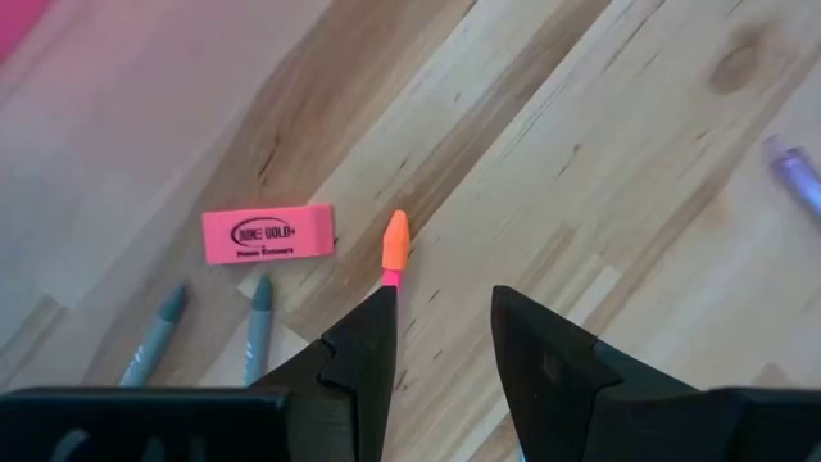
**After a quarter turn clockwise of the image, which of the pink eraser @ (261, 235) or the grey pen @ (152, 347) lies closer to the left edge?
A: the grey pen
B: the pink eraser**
A: the grey pen

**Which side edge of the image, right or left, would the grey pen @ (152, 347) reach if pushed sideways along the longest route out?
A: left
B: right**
B: right

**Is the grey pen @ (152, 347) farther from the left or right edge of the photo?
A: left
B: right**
B: right

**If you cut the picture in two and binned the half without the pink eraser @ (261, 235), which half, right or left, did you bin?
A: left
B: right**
B: right

